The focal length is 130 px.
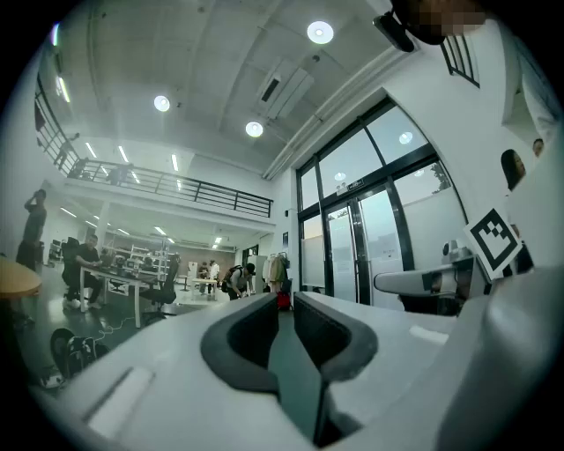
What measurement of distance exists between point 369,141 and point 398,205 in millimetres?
1550

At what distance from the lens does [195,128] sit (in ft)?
11.710

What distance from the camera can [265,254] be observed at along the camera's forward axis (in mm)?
4755

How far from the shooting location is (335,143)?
10.061 ft

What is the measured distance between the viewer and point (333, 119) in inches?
106.06

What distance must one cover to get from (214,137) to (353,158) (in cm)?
462.4

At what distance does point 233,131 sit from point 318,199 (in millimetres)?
3900

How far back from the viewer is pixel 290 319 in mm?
2363

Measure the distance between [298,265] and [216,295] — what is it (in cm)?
402.4

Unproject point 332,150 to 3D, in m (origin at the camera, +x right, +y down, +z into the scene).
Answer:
(1.316, -2.052, 3.138)

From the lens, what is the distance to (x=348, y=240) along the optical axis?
2.402 meters

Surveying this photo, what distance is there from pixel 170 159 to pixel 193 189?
2840 mm

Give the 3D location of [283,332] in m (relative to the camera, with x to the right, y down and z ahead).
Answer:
(0.001, 1.668, 1.769)

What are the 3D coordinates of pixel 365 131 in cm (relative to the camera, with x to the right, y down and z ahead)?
(182.0, -212.1, 229.9)

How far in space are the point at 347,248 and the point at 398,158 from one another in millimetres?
1881

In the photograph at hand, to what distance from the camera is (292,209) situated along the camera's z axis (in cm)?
382.3

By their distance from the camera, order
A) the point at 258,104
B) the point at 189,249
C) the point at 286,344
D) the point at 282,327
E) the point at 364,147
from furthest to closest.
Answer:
the point at 189,249
the point at 258,104
the point at 364,147
the point at 282,327
the point at 286,344

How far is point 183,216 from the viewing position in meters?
3.062

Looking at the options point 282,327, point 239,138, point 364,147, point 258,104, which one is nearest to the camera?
point 282,327

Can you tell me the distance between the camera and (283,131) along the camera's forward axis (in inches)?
152.18

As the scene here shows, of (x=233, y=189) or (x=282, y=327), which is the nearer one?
(x=282, y=327)

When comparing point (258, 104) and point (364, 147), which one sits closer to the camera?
point (364, 147)
